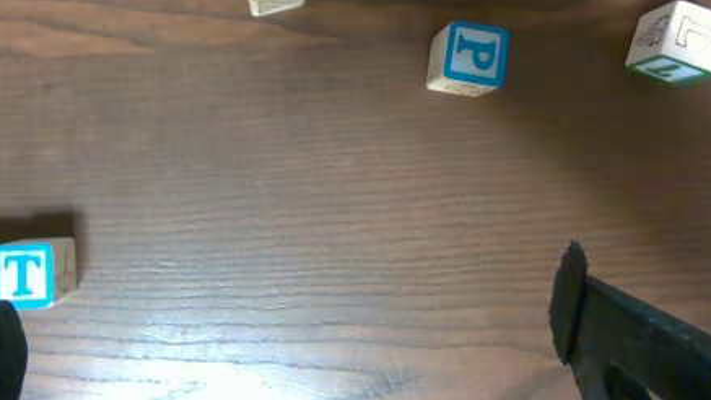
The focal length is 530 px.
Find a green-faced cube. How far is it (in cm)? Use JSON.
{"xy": [684, 31], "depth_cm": 26.1}
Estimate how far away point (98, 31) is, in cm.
28.9
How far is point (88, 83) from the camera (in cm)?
28.7
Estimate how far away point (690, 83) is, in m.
0.29
